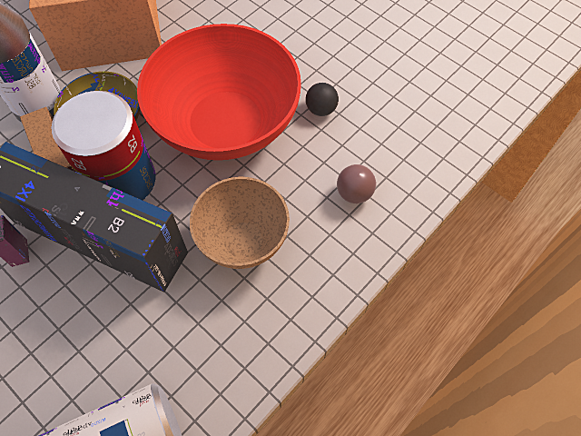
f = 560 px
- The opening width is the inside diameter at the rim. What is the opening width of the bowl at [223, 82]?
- 166 millimeters
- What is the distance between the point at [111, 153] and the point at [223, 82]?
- 204 millimeters
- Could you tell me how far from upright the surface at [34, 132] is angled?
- 90°
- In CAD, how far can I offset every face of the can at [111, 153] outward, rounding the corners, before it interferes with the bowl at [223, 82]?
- 12 millimeters
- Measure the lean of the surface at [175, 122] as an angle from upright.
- 48°
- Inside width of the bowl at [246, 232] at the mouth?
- 91 millimeters
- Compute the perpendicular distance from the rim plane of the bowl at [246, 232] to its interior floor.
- 46 millimeters
